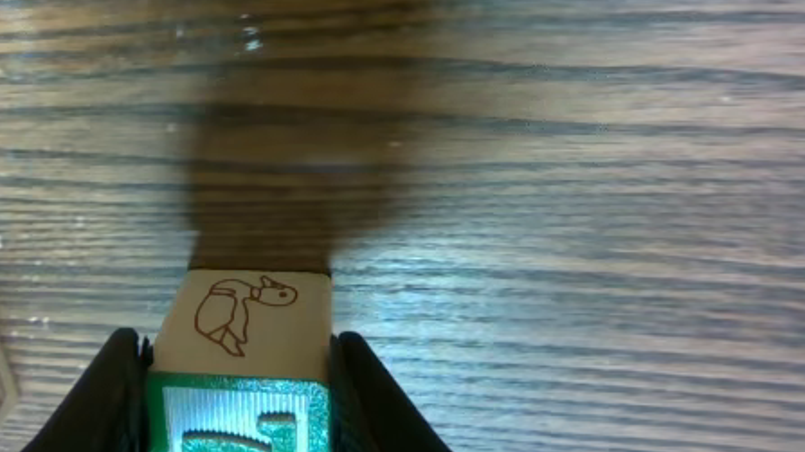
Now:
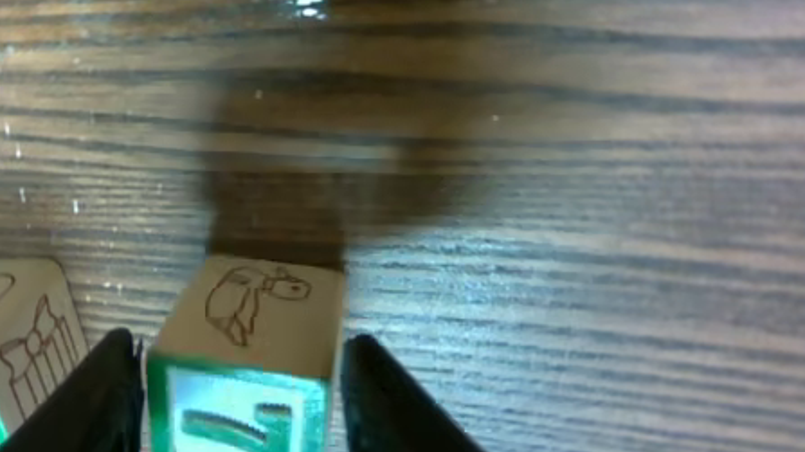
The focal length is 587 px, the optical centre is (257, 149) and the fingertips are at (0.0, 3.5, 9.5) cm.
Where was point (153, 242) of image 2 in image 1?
[77, 274]
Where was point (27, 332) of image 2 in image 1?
out of view
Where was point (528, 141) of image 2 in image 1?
[432, 162]
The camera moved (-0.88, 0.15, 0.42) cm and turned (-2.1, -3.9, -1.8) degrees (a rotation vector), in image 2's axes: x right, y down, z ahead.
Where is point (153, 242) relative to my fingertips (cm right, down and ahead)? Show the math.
Match in image 1: (77, 274)
Lens distortion: small
Without the rotation = (77, 274) rotated by (2.1, 3.9, 1.8) degrees = (118, 245)
Parallax in x = 118 − 153 = -35 px
Pixels from centre = 118 − 257 = -139 px
Depth = (focal length × move right − pixels from centre × move ahead) ÷ parallax = (587 × (-0.88) − (-139) × 0.42) ÷ (-35) = (-516.56 − (-58.38)) ÷ (-35) = -458.18 ÷ (-35) = 13.1 cm
Right of the camera = (x − centre x) × depth ÷ focal length = (153 − 257) × 13.1 ÷ 587 = -2.3 cm
Down from the camera = (y − centre y) × depth ÷ focal length = (242 − 149) × 13.1 ÷ 587 = 2.1 cm
Offset = (right, down, depth) − fingertips = (-2.3, 2.1, 13.1) − (0.0, 3.5, 9.5) = (-2.3, -1.4, 3.6) cm
Between the fingers? no
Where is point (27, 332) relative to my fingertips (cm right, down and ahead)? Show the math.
Match in image 1: out of view, so can't triangulate
Estimated depth ≈ 11.9 cm
Right of the camera = (x − centre x) × depth ÷ focal length = (27 − 257) × 11.9 ÷ 587 = -4.7 cm
Down from the camera = (y − centre y) × depth ÷ focal length = (332 − 149) × 11.9 ÷ 587 = 3.7 cm
Offset = (right, down, depth) − fingertips = (-4.7, 3.7, 11.9) − (0.0, 3.5, 9.5) = (-4.7, 0.2, 2.4) cm
Between the fingers? no
